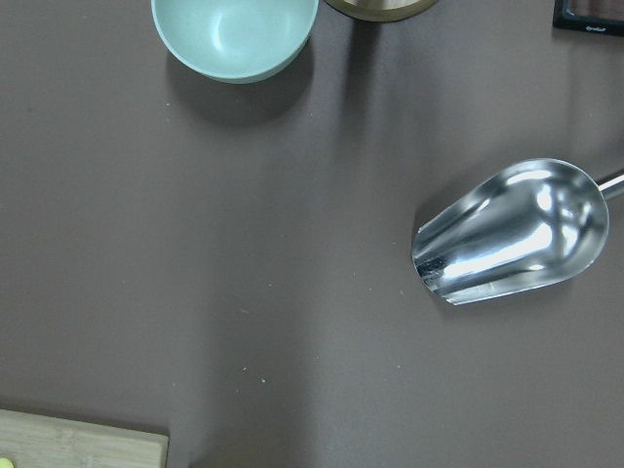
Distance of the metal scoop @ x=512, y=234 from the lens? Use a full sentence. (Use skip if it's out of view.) The metal scoop @ x=512, y=234 has a depth from the camera of 14 in.
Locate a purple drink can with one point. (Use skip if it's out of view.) skip
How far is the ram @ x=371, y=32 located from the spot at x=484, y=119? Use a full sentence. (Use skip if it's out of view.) skip
